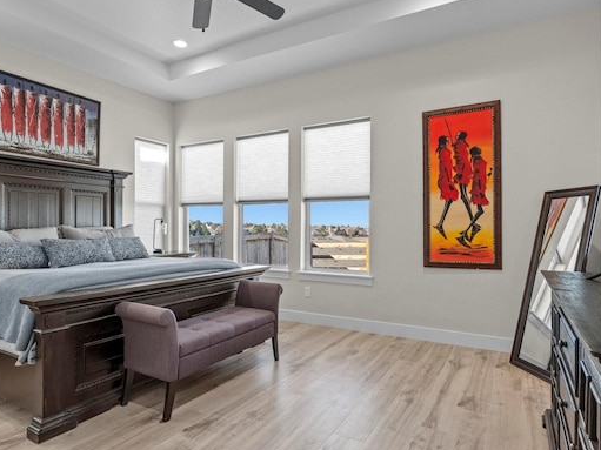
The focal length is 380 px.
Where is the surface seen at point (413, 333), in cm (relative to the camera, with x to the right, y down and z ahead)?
(118, 113, 391)

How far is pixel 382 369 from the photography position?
3.07 meters

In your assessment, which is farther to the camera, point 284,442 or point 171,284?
point 171,284

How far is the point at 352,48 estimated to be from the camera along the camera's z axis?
3962mm

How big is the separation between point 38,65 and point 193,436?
14.2ft

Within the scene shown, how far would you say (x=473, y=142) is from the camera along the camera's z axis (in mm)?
3644

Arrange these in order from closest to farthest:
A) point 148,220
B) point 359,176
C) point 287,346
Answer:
point 287,346 < point 359,176 < point 148,220

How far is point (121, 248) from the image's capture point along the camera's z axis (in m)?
3.97

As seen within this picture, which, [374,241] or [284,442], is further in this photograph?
[374,241]

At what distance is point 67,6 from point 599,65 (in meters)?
4.82

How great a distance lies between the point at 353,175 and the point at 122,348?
2.95 meters

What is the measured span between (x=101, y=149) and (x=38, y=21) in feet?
5.27

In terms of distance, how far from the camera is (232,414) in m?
2.32

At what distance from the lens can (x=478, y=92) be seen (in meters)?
3.65

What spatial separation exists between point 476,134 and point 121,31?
12.6 ft

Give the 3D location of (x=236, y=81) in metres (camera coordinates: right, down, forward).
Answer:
(-0.82, -1.85, 4.86)

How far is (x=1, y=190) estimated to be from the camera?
150 inches

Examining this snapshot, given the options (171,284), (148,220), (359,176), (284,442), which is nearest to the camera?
(284,442)

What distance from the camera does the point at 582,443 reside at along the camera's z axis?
3.74 feet

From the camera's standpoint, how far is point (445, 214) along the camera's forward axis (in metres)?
3.75

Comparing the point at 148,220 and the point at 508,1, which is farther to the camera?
the point at 148,220

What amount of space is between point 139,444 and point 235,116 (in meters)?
4.14

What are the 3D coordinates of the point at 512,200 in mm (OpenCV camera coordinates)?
(1963, -229, 3476)
